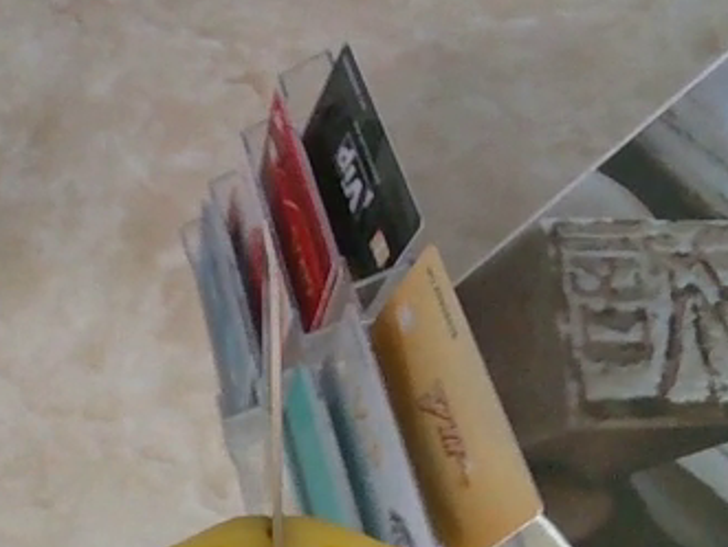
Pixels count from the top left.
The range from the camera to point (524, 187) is 39.5 cm.
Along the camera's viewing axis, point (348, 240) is 31.3 cm out.
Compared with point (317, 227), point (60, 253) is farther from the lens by 14.5 cm.
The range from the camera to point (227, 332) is 38.3 cm.
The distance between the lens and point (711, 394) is 29.8 cm.
